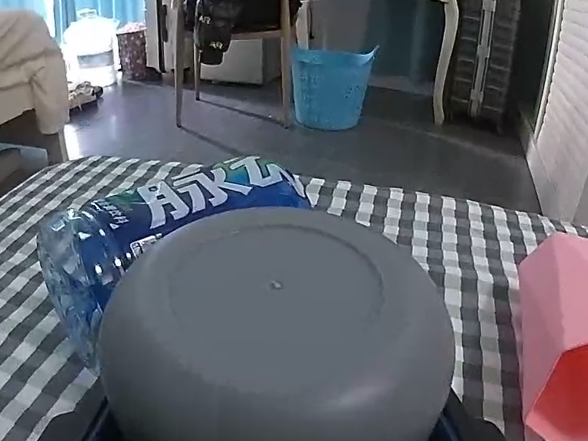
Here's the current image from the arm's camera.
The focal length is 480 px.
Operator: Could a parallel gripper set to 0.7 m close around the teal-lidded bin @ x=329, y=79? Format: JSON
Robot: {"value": true}
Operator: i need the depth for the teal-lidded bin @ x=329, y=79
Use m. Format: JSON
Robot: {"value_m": 1.778}
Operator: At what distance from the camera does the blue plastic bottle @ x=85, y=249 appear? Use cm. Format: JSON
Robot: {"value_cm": 16.4}
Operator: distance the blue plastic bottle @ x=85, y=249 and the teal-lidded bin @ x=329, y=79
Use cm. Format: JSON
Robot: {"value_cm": 176.5}
